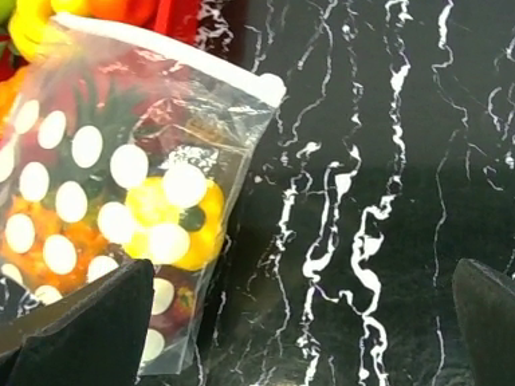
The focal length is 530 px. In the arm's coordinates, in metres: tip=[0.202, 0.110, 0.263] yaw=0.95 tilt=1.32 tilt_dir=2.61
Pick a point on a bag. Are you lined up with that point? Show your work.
Bag: pixel (134, 129)
Spot straight below the gripper: (426, 376)
Offset right in the image: about -0.163 m
Offset up in the image: about 0.154 m
Image right, in the arm's axes = (cos(yaw), sin(yaw)) = (cos(0.95), sin(0.95)) = (0.582, 0.813)
Image up, in the arm's axes = (-sin(yaw), cos(yaw)) = (-0.813, 0.582)
Move = offset right * image right + offset up * image up = -0.163 * (0.582, 0.813) + 0.154 * (-0.813, 0.582) = (-0.220, -0.043) m
Goal = tip + move = (0.202, 0.110) + (-0.220, -0.043) = (-0.018, 0.067) m
Distance to move = sqrt((-0.220)^2 + (-0.043)^2) = 0.224 m
Lined up (within 0.02 m)? 0.224 >= 0.02, so no
